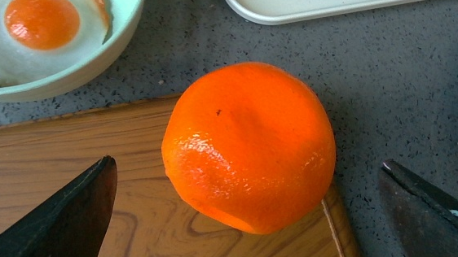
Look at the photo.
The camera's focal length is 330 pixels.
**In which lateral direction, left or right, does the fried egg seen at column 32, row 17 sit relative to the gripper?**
left

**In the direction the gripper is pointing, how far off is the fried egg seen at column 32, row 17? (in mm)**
approx. 93 millimeters

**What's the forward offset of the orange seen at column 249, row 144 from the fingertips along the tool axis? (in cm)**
approx. 1.5 centimeters

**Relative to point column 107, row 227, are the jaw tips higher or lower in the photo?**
higher

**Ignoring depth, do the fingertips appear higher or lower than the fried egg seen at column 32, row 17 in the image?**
lower

